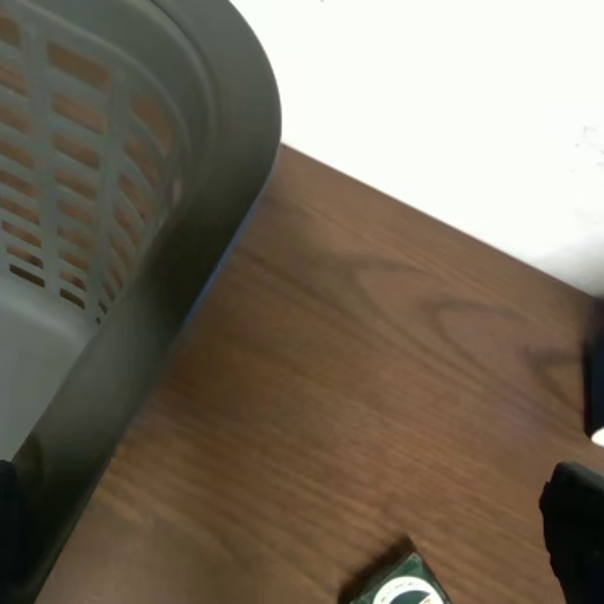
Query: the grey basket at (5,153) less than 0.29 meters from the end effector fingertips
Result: yes
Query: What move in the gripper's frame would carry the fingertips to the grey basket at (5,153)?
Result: 0.128 meters to the left; 0.023 meters up; 0.192 meters forward
